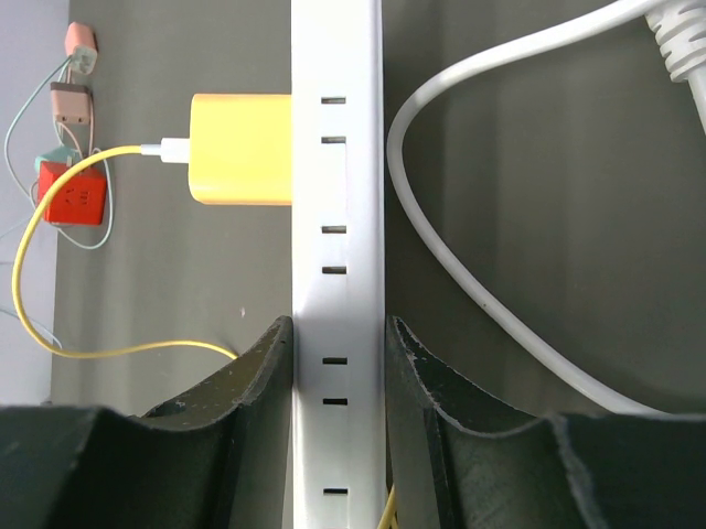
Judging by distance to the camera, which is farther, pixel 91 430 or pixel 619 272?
pixel 619 272

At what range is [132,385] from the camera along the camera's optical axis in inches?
17.69

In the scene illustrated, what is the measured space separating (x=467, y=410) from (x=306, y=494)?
9.0 cm

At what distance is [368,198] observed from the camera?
143 mm

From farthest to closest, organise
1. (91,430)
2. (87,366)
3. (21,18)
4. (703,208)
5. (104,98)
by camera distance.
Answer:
(21,18), (87,366), (104,98), (703,208), (91,430)

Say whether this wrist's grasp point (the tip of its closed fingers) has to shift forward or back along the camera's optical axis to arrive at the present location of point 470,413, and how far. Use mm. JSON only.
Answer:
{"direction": "back", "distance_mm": 78}

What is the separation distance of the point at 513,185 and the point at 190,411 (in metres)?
0.14

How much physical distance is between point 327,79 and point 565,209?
3.67 inches

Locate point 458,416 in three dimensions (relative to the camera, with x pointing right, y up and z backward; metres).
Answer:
(0.017, -0.024, -0.070)

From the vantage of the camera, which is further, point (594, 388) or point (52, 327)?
point (52, 327)

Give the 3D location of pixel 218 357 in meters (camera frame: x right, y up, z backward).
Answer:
(-0.100, -0.067, -0.321)

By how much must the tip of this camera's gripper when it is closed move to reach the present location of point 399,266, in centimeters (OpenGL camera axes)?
(2.5, 2.1, -5.1)

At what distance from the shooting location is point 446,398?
0.08 meters

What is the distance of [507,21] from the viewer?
0.536ft

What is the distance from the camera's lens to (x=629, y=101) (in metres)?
0.14

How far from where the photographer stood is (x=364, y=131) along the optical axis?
144 millimetres

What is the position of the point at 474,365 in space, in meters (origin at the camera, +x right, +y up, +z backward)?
(0.049, -0.039, -0.173)

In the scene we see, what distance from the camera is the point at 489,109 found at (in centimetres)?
16.9

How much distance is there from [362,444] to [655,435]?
11.7 centimetres

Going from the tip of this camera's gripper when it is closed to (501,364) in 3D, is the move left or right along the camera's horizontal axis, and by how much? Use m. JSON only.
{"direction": "right", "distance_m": 0.061}

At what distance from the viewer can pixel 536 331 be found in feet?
0.51

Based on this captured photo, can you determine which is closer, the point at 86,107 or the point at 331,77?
the point at 331,77

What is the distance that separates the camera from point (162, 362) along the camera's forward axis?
0.40 metres

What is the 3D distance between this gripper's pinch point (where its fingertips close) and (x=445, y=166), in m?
0.08

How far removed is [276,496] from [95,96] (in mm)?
629

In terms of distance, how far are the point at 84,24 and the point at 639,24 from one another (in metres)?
0.71

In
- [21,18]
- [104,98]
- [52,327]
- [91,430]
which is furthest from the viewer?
[52,327]
